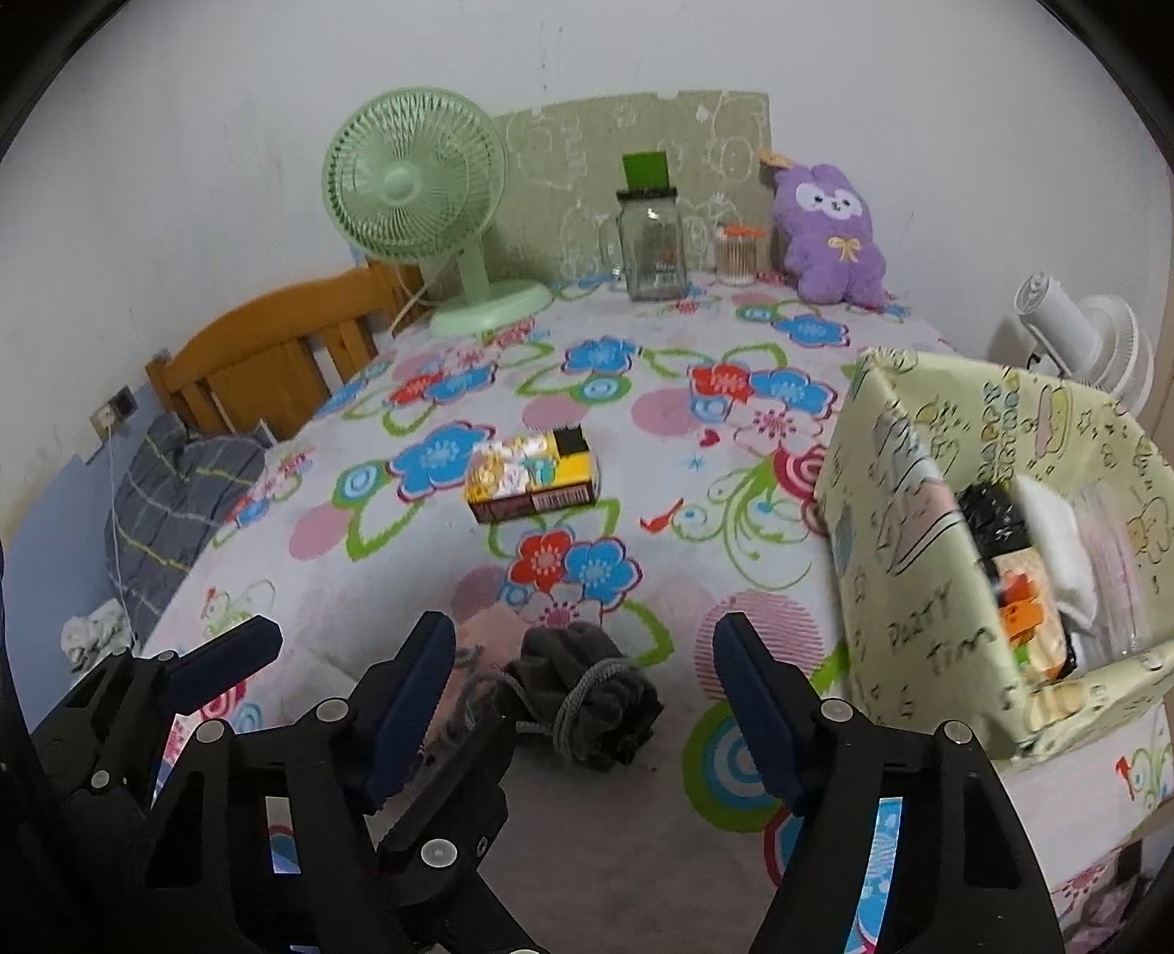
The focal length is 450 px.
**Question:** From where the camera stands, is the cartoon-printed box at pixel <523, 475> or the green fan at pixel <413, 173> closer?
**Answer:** the cartoon-printed box

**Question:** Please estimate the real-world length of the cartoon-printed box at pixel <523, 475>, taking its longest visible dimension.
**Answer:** 76 millimetres

